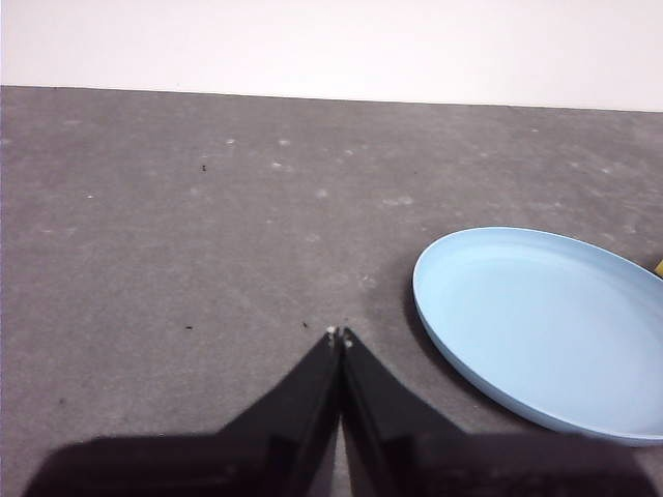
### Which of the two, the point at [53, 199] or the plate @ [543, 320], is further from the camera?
the point at [53, 199]

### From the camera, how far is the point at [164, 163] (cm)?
approx. 49.7 cm

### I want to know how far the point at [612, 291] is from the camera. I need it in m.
approx. 0.367 m

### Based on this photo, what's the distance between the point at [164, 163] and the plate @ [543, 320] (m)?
approx. 0.393 m

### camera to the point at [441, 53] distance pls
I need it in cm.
approx. 76.4 cm

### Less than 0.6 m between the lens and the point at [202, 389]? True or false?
true

